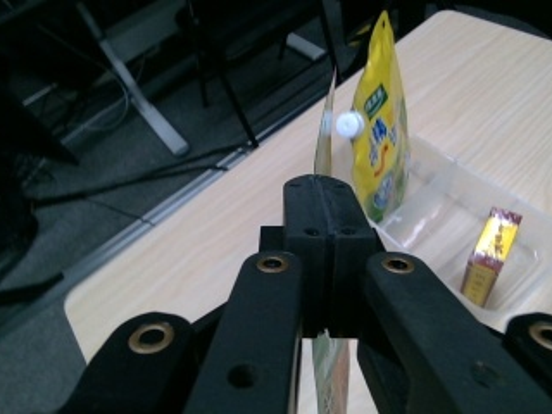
1. farther from camera: pixel (2, 288) or pixel (387, 144)?
pixel (2, 288)
2. Depth check: which is nearer the camera, pixel (131, 271) or pixel (57, 318)?
pixel (131, 271)
3. What's the straight distance from pixel (437, 199) over to pixel (57, 206)?
61.1in
4. Looking at this photo, what's the depth of pixel (544, 45)?
22.3in
5. Please compare pixel (437, 199) and pixel (57, 206) and say which is nearer to the camera.
pixel (437, 199)
6. If I drew a straight line from pixel (131, 271) to pixel (387, 144), how long would it be?
14.4in
